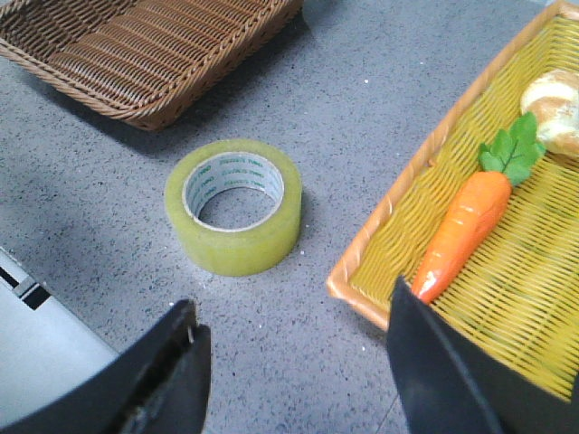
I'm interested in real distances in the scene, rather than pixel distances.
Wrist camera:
distance from the spot at (484, 150) to the spot at (210, 309)? ~27.4 cm
Could you work out the distance between the spot at (411, 274) and the spot at (410, 208)? ~5.2 cm
distance from camera to the spot at (327, 34)? ~55.0 cm
Compare the depth of the spot at (411, 274) and the spot at (355, 22); which is closer to the camera? the spot at (411, 274)
